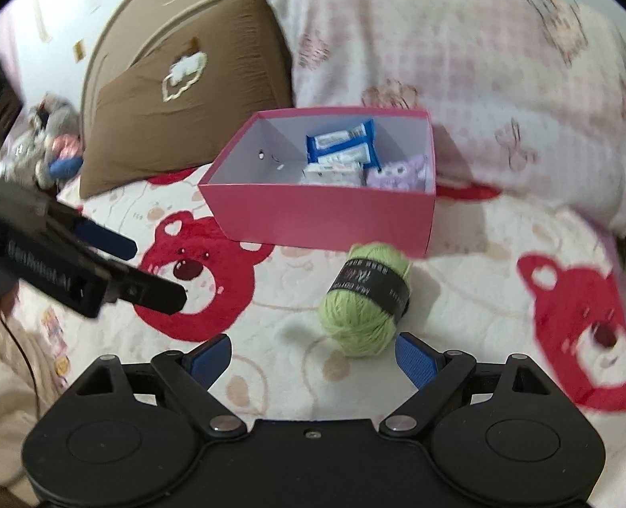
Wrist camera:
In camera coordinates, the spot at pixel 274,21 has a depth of 404 millimetres.
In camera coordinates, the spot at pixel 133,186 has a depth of 553 millimetres.
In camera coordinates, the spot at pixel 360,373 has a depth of 250 millimetres.
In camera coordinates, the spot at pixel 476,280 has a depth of 282 millimetres.
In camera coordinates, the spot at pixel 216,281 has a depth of 346 millimetres.
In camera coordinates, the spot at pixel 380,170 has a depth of 378 millimetres.
